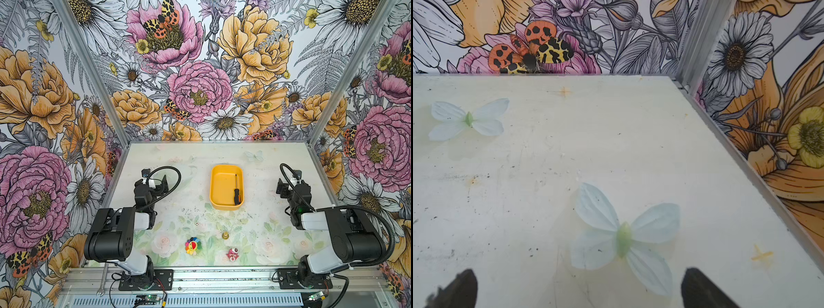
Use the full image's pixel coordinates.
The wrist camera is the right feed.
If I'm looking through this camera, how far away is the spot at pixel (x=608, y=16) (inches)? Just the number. 15.6
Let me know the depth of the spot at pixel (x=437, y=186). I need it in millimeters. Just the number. 209
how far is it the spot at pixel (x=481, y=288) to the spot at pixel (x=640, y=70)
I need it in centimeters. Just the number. 43.7
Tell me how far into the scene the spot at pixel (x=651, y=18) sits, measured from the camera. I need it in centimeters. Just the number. 42.2
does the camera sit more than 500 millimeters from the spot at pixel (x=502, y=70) no
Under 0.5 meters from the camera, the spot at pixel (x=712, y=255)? yes
